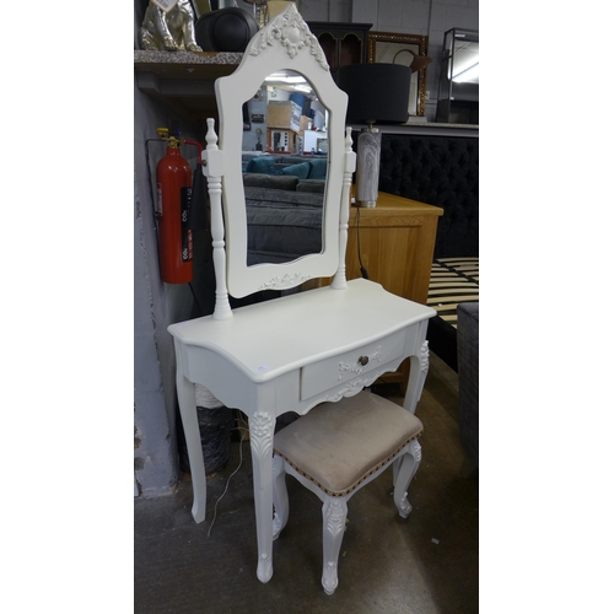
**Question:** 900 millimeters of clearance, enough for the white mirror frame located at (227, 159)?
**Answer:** Yes

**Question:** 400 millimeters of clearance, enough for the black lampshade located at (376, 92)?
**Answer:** Yes

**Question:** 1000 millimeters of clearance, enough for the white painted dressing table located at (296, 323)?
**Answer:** Yes

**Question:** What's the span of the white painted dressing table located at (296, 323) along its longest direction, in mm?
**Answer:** 1528 millimeters

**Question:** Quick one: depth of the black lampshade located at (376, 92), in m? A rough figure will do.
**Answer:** 1.91 meters

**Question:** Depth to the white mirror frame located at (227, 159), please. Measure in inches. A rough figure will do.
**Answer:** 54 inches

